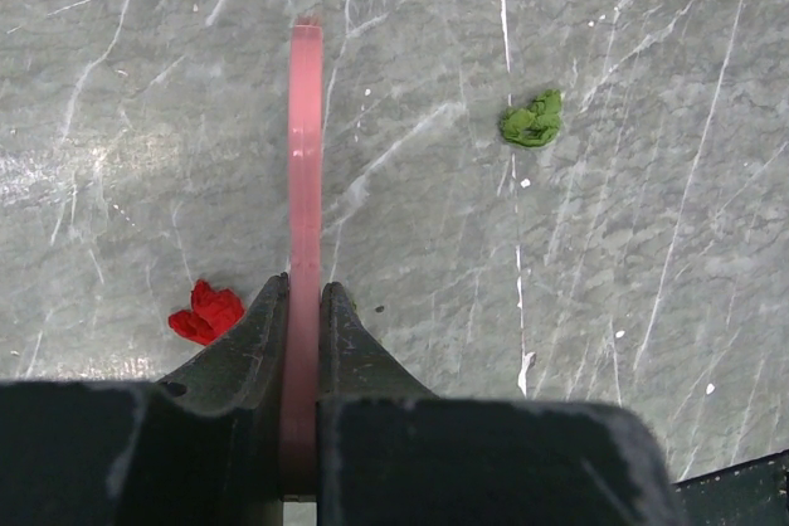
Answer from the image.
* **larger camera distance the pink brush at <306, 346> or the green scrap at <529, 126>:** The green scrap
* **required jaw opening for the green scrap at <529, 126>:** 27 mm
* **the green scrap at <529, 126> real-world length:** 39 mm
* **the red scrap at <203, 324> distance to camera:** 303 mm
* **the green scrap at <529, 126> to the red scrap at <203, 324> straight line:** 234 mm
